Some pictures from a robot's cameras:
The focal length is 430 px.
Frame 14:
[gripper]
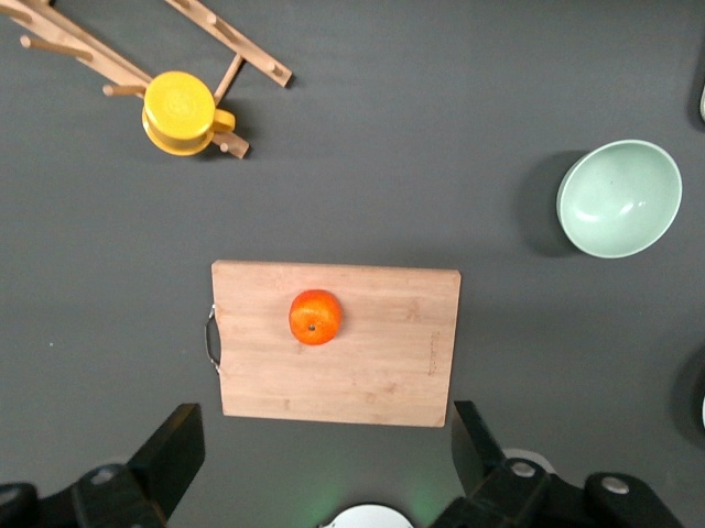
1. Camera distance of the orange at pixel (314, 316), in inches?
20.7
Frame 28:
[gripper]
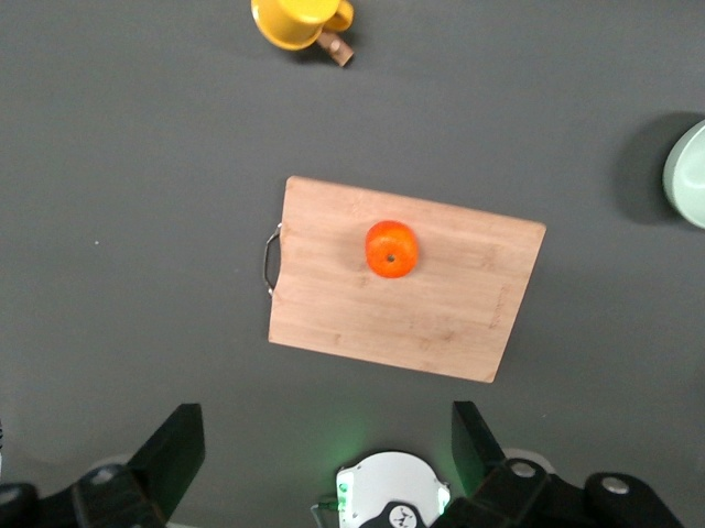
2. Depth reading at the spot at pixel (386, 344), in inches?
23.8
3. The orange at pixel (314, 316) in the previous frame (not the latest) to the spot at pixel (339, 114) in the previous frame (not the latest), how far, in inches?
9.8
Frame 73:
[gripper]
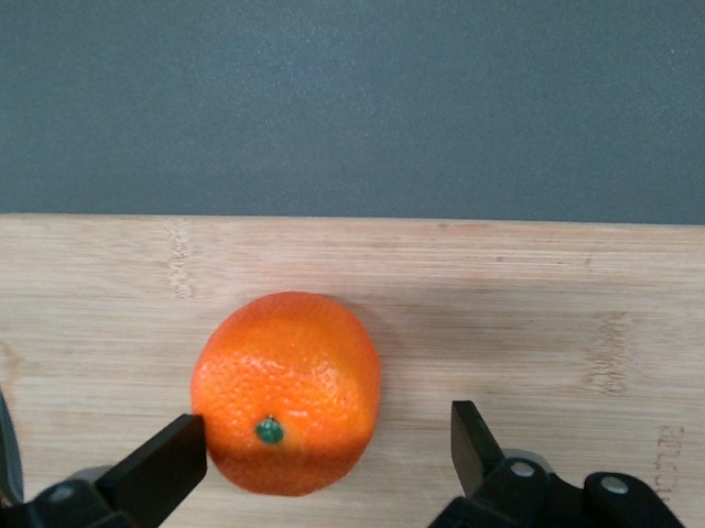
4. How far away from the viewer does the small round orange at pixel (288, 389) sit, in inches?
5.2
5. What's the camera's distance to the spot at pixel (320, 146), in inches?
7.2
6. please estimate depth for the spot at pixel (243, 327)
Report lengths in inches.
5.7
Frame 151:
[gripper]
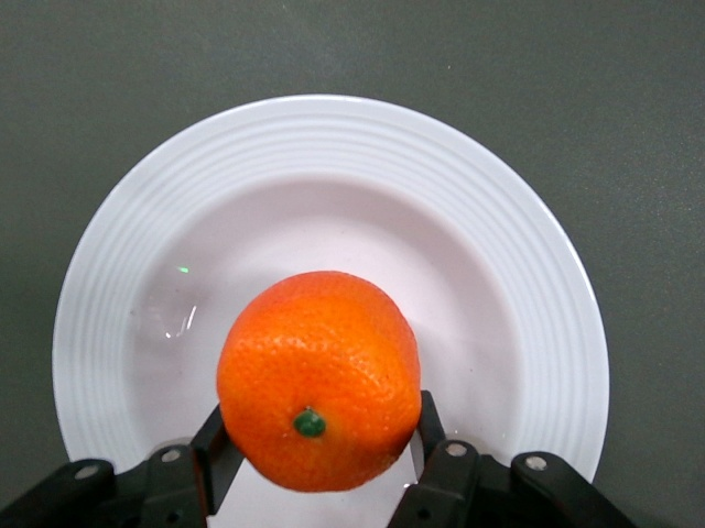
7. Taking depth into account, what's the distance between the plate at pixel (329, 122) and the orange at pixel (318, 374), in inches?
3.7
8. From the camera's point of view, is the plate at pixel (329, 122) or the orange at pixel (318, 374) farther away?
plate
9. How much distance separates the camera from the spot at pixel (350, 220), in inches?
7.0
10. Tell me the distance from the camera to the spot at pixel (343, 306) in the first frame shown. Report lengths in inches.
22.8
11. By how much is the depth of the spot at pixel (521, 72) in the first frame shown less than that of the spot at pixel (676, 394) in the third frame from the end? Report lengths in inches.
4.7
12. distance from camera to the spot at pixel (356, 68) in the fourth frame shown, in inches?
7.5
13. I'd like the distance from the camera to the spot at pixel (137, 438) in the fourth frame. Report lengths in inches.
7.0
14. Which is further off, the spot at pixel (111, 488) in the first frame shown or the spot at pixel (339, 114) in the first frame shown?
spot at pixel (339, 114) in the first frame shown
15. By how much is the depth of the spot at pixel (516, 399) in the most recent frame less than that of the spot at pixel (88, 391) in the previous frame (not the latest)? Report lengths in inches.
1.3
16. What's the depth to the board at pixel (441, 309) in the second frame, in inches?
22.9
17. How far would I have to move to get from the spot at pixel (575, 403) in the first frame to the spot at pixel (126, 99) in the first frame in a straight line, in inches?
29.0
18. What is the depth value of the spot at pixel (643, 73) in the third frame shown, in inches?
6.8
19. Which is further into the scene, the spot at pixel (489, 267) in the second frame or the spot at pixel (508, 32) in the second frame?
spot at pixel (489, 267) in the second frame
